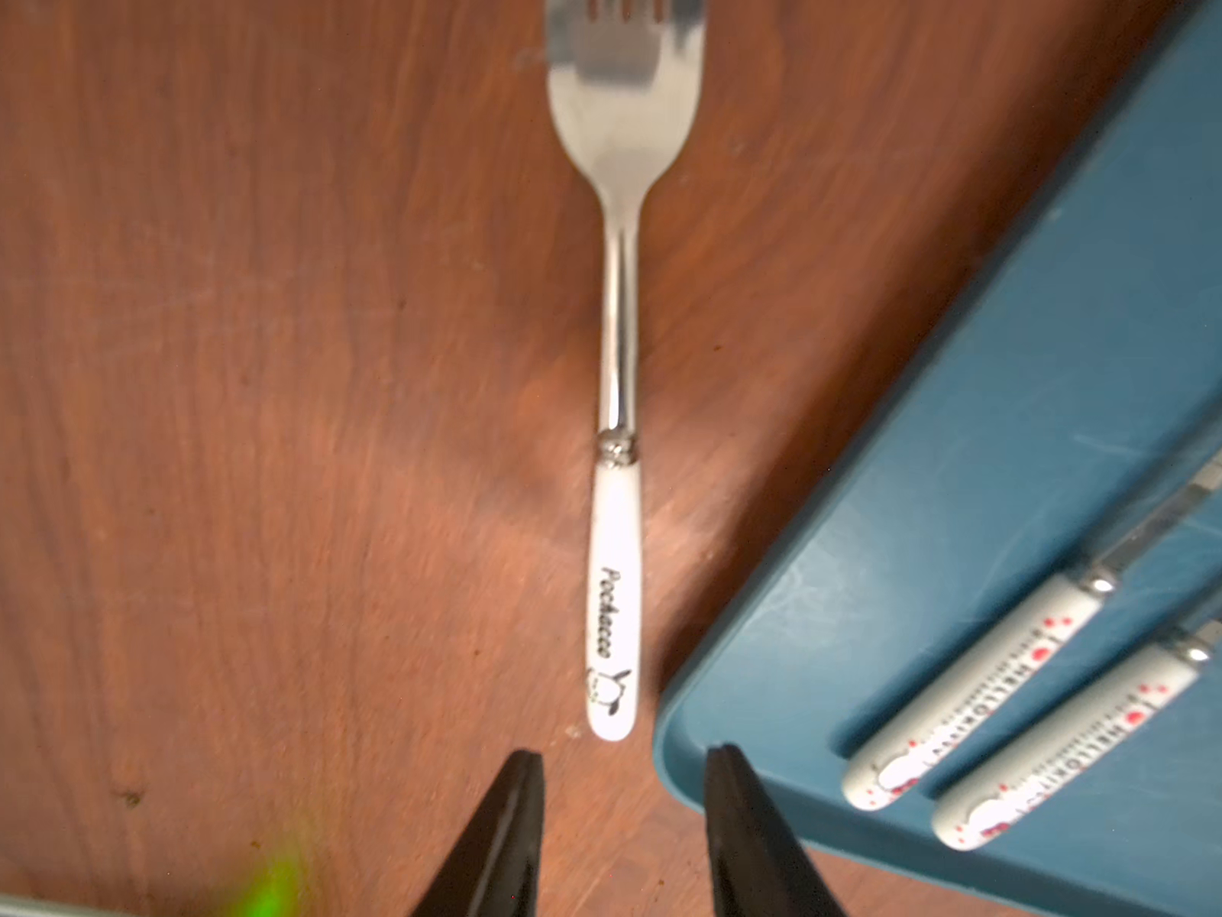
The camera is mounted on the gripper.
From the blue plastic tray near (1085,358) to the white handle near (1009,654) it is 6.4cm.
Judging from the image, the white handle near (1009,654) is about 8.2cm long.
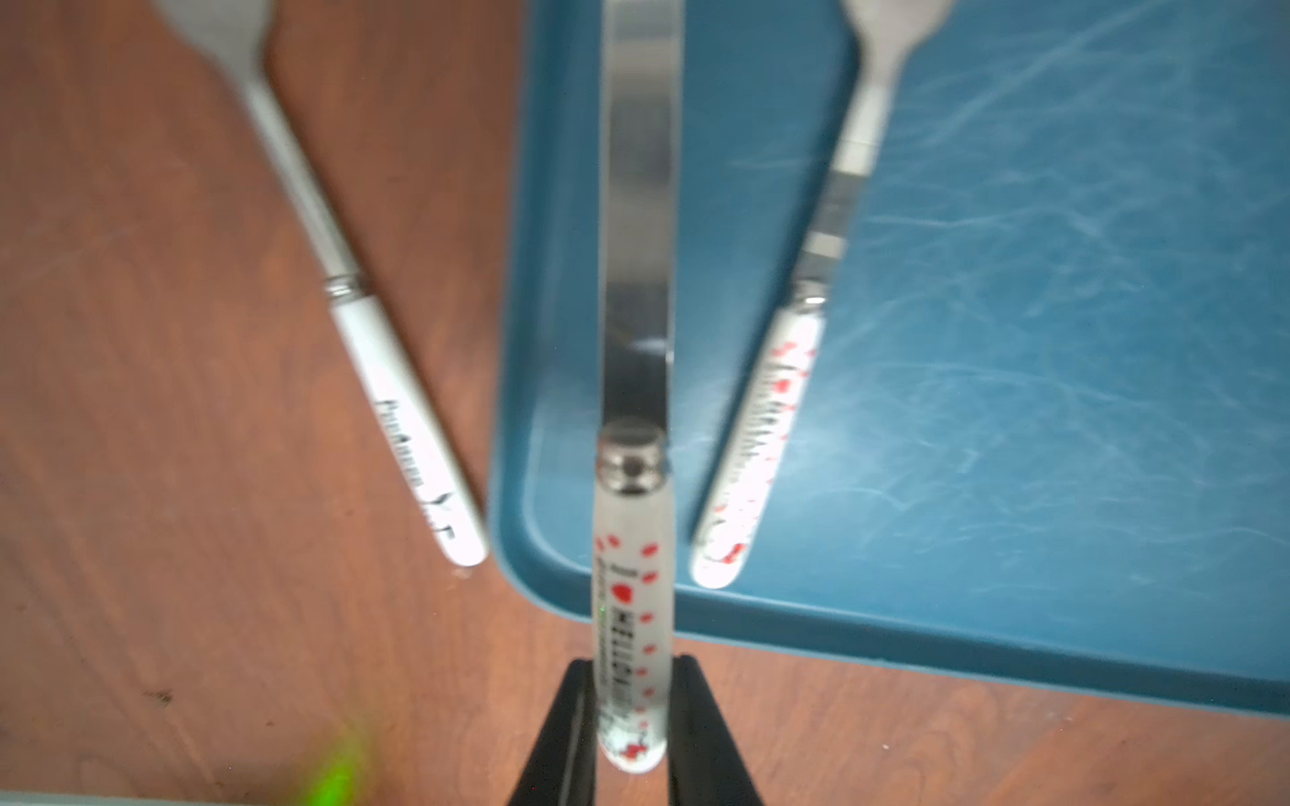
From the blue plastic tray near (1028,516) to the white handle near (378,356) it is 19.4cm.
